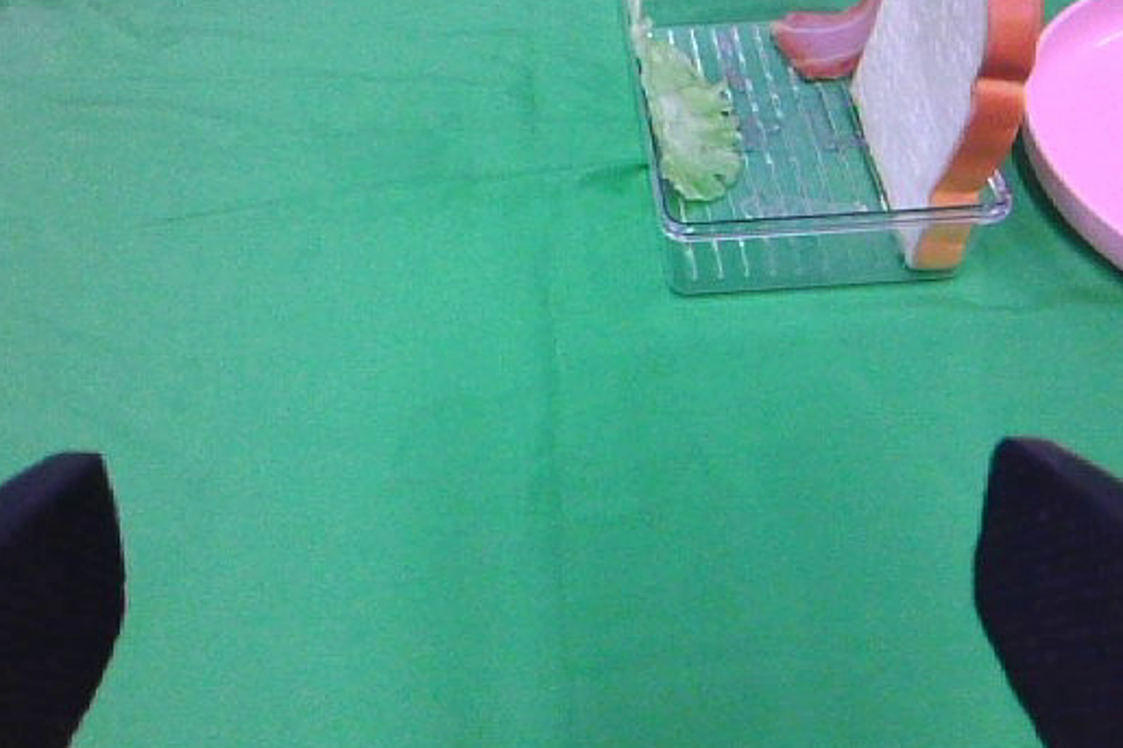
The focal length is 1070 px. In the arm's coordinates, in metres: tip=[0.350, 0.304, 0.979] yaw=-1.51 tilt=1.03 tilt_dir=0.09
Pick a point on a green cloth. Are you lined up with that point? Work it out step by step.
Green cloth: at (273, 219)
Going straight down, the gripper lands: below the image
Offset right in the image: about -0.125 m
Offset up in the image: about 0.253 m
Image right, in the arm's axes = (cos(yaw), sin(yaw)) = (cos(-1.51), sin(-1.51)) = (0.061, -0.998)
Image up, in the arm's axes = (-sin(yaw), cos(yaw)) = (0.998, 0.061)
Move = offset right * image right + offset up * image up = -0.125 * (0.061, -0.998) + 0.253 * (0.998, 0.061) = (0.245, 0.140) m
Target = tip + move = (0.350, 0.304) + (0.245, 0.140) = (0.595, 0.444) m
Length of the move = sqrt(0.245^2 + 0.140^2) = 0.282 m
Lined up (within 0.02 m)? 0.282 >= 0.02, so no
